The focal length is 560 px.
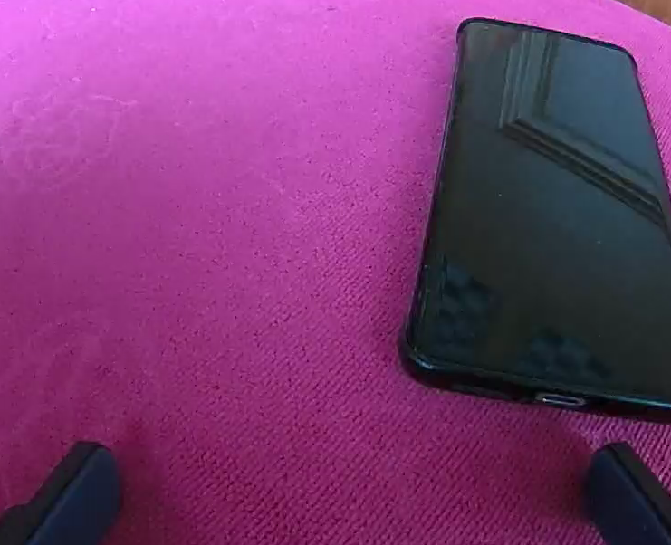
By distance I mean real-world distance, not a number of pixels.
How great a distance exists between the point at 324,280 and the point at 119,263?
5.8cm

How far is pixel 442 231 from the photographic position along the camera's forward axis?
0.141 meters

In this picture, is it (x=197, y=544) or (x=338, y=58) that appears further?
(x=338, y=58)

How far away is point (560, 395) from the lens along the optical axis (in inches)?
4.49

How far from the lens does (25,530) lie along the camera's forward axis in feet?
0.240

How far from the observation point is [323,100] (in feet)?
0.627

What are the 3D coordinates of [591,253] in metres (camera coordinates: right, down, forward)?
(0.067, -0.005, 0.135)

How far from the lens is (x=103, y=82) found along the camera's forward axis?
0.204 meters

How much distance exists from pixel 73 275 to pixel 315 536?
0.097m

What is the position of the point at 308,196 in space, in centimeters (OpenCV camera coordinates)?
(-0.8, -2.2, 16.2)

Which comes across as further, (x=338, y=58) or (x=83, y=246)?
(x=338, y=58)

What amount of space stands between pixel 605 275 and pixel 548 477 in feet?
0.176

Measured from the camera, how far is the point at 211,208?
16.0cm

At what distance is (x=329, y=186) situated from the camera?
0.165 metres

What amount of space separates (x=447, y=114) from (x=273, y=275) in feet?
0.262

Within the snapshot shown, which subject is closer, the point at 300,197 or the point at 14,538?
the point at 14,538

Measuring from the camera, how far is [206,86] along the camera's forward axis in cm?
19.8

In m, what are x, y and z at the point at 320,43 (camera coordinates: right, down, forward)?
(-0.007, -0.094, 0.215)

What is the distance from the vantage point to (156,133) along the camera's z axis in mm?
182

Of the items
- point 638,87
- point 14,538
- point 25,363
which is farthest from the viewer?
point 638,87

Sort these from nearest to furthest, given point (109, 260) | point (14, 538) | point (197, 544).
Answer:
point (14, 538) → point (197, 544) → point (109, 260)

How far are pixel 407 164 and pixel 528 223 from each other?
4.5cm

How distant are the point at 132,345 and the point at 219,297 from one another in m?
0.026
